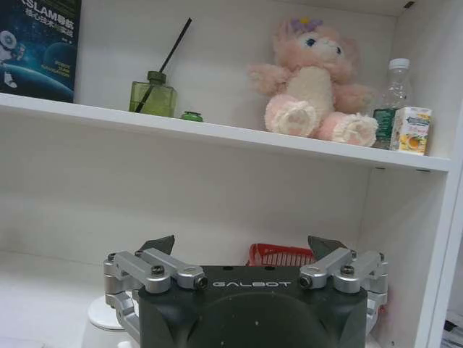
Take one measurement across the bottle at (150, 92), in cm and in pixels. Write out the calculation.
True size ≈ 9.1 cm
Edge pixels: (132, 90), (176, 96)
Apparent size = √((176 - 132)² + (96 - 90)²) = 44 px
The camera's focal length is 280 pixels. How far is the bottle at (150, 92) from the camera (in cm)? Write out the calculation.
Distance from the camera = focal length × true size / apparent size = 280 × 9.1 / 44 = 57.9 cm
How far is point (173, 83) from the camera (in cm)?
62.6
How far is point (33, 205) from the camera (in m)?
0.646
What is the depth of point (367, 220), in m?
0.608
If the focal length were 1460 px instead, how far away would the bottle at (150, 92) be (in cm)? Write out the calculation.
Distance from the camera = focal length × true size / apparent size = 1460 × 9.1 / 44 = 302.0 cm
